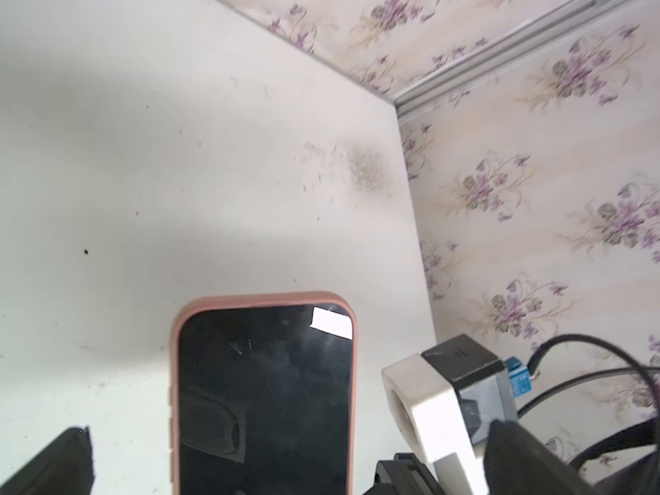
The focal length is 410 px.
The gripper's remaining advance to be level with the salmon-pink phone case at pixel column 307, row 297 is 7 centimeters.
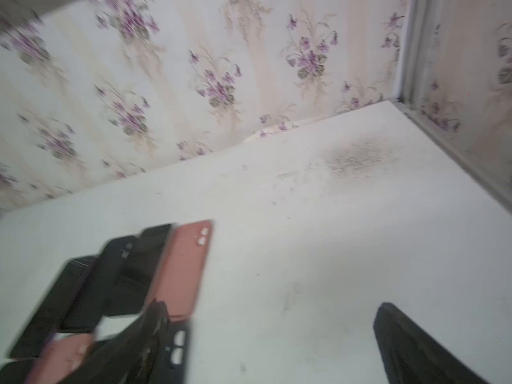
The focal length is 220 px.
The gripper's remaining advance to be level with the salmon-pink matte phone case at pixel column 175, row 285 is 17 centimeters.
